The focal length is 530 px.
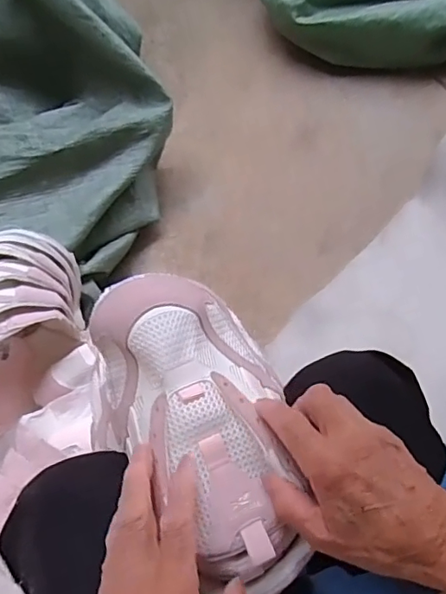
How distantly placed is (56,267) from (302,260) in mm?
433

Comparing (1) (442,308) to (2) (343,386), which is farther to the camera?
(1) (442,308)

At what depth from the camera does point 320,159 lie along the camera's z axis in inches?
40.38

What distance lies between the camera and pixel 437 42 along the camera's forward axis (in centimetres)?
110.3

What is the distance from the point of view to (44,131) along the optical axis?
2.911 ft

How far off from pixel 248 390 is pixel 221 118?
846mm

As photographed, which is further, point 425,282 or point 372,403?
point 425,282

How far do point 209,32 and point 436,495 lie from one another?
1.201 metres

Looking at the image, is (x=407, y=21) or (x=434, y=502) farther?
(x=407, y=21)

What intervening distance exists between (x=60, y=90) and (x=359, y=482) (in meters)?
0.918

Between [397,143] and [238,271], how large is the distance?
1.332 feet

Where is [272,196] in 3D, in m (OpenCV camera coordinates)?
(0.096, -0.184, 0.997)

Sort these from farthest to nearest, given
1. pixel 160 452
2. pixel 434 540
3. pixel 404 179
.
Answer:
pixel 404 179 > pixel 160 452 > pixel 434 540

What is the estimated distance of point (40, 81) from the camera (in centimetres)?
97.0

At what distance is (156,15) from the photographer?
1303mm

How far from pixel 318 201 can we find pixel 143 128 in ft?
1.093

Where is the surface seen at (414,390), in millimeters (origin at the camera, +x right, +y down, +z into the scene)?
(163, 79, 430)

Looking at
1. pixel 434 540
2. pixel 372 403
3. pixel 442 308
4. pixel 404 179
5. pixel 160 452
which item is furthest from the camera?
pixel 404 179

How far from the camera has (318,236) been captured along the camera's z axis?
96.5 cm

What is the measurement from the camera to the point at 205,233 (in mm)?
984

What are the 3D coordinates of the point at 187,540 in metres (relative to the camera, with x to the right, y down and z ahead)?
(-0.019, 0.138, 0.291)

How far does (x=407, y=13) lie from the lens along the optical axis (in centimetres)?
105.8

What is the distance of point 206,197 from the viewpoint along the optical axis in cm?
101.7
